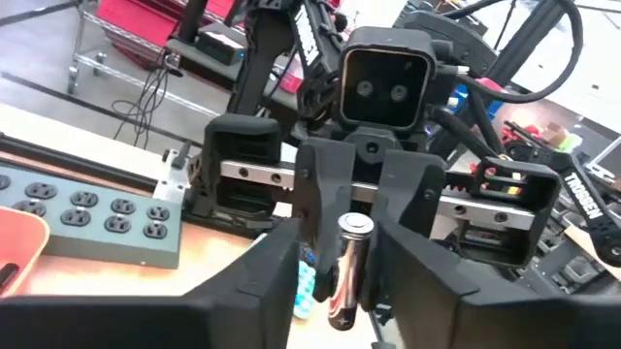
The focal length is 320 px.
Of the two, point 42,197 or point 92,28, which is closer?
point 42,197

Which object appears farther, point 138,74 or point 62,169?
point 138,74

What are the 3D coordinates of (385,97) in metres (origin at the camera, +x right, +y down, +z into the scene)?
(0.040, -0.044, 0.171)

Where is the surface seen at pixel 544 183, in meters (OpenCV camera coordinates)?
(0.112, 0.003, 0.150)

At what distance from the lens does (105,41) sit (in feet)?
7.757

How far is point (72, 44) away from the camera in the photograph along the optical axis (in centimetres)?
232.4

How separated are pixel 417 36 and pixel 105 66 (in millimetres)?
2401

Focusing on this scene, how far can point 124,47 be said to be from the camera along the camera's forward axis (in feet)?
7.028

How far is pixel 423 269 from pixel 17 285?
0.406 metres

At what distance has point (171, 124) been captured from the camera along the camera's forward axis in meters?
2.050

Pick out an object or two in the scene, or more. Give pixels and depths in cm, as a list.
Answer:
- orange bin [19,253]: 37.0 cm
- power strip [88,218]: 43.6 cm

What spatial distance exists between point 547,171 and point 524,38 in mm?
481

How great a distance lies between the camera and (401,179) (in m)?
0.145

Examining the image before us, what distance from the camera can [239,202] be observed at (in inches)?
7.77

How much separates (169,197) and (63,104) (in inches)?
67.05

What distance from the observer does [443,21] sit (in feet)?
0.679

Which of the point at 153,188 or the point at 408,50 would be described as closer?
the point at 408,50

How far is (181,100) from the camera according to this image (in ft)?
7.240
